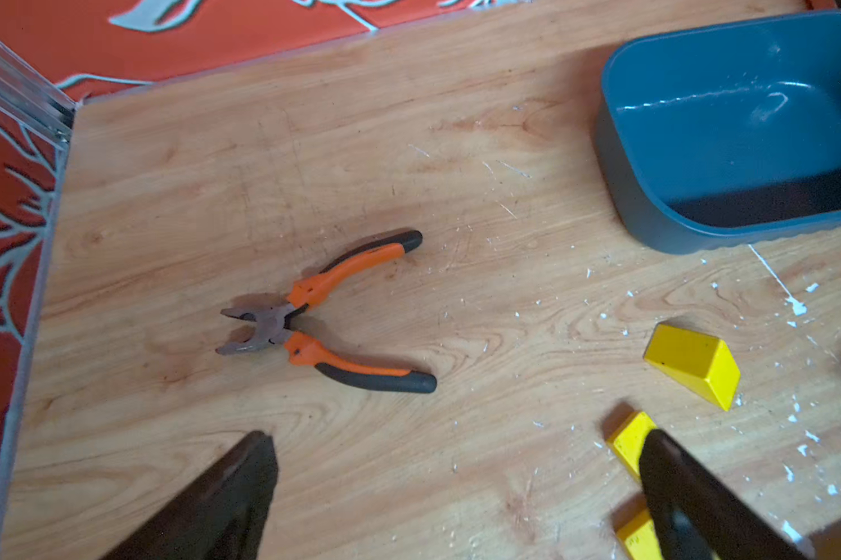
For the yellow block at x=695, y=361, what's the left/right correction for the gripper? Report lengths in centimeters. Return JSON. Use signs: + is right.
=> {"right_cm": 15.5}
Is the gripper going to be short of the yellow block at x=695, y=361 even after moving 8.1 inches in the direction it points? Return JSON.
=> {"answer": false}
